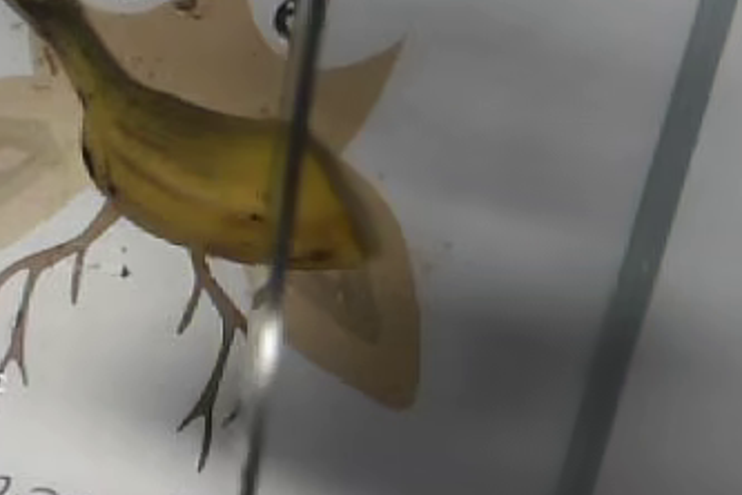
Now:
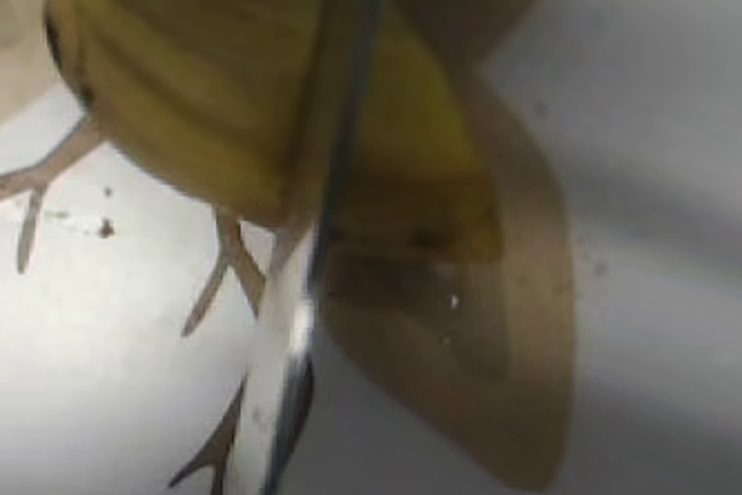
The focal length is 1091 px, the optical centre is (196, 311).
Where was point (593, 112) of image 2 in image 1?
[413, 173]
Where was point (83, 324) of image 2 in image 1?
[115, 332]
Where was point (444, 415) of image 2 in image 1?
[345, 368]
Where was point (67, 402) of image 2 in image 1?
[109, 382]
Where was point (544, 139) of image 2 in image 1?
[386, 192]
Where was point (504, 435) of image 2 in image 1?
[383, 377]
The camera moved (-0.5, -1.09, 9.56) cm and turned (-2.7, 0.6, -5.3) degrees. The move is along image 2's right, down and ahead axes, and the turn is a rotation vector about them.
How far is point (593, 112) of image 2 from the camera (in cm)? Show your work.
Same point in image 1: (413, 173)
Lens distortion: small
Corrected for the turn = (413, 173) rotated by (2.7, -0.6, 5.3) degrees = (417, 141)
Parallax in x = 417 - 593 = -176 px
Pixels from centre = 417 - 196 = 221 px
Depth = (focal length × move right - pixels from centre × move ahead) / parallax = (1091 × (-0.5) - 221 × 9.56) / (-176) = (-545.5 - 2112.76) / (-176) = -2658.26 / (-176) = 15.1 cm
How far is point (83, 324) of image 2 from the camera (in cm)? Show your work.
Same point in image 1: (115, 332)
Lens distortion: small
Corrected for the turn = (115, 332) rotated by (2.7, -0.6, 5.3) degrees = (104, 273)
Parallax in y = 273 - 324 = -51 px
Pixels from centre = 273 - 311 = -38 px
Depth = (focal length × move down - pixels from centre × move ahead) / parallax = (1091 × (-1.09) - (-38) × 9.56) / (-51) = (-1189.19 - (-363.28)) / (-51) = -825.91 / (-51) = 16.2 cm
